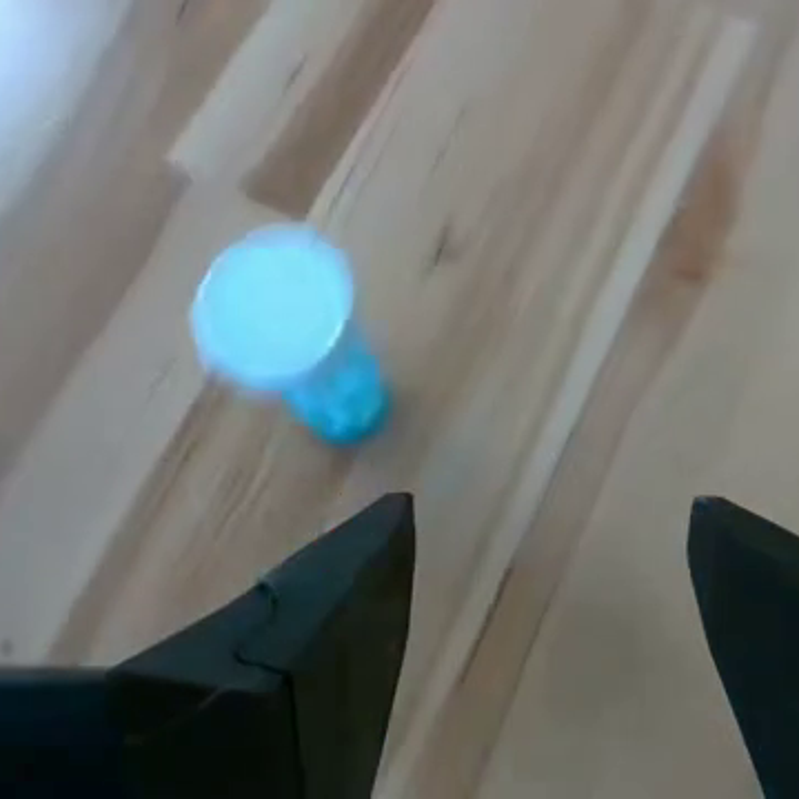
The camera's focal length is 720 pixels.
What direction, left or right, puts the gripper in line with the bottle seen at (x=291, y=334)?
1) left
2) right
1
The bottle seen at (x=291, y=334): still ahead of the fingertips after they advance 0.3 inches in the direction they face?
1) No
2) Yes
2
